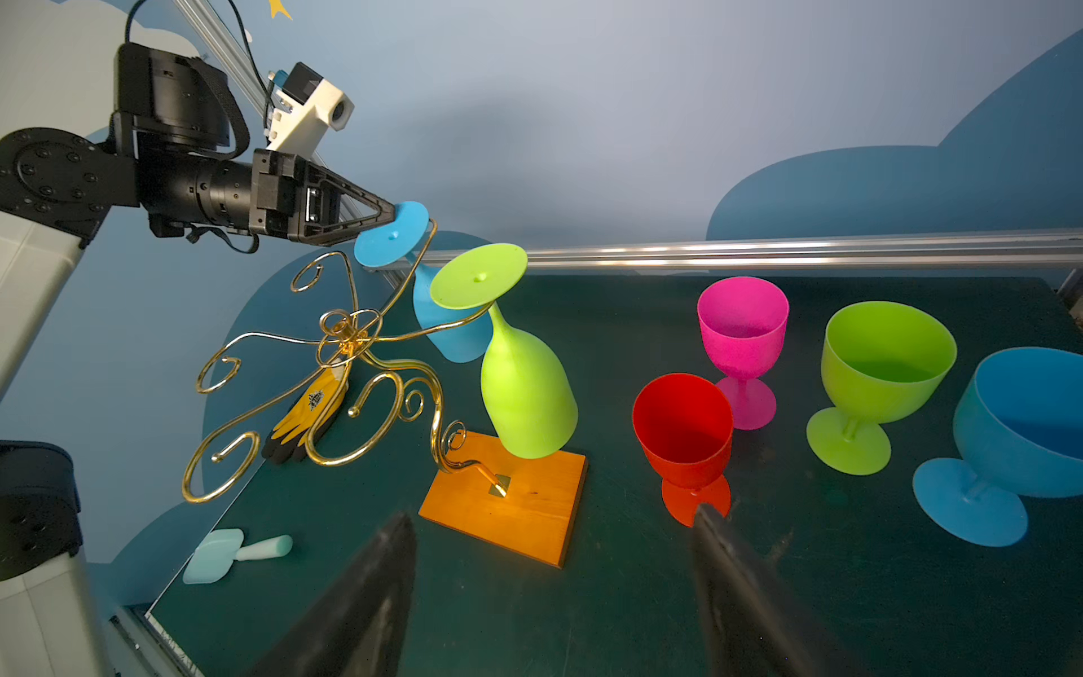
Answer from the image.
After exchanging the two side halves of this picture, would the left half contain the yellow glove at (284, 447)? Return JSON. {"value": "no"}
With one ping from a sonar on the camera, would it pick up the echo off the green goblet at (889, 348) before the one off the yellow glove at (284, 447)? Return JSON. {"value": "yes"}
A crop window is centered on the pink goblet at (742, 306). To re-center it on the yellow glove at (284, 447), which way should it slide, right or left? Return JSON. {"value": "left"}
If the image is read out row by row starting from the top, is the yellow glove at (284, 447) reached after the pink goblet at (742, 306)? Return JSON. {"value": "yes"}
If both were identical tools, which would look larger to this wrist camera, the pink goblet at (742, 306) or the yellow glove at (284, 447)? Return JSON. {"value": "the pink goblet"}
Which way, right or left, is the correct direction to pan the camera to centre the pink goblet at (742, 306)? Return JSON. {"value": "right"}
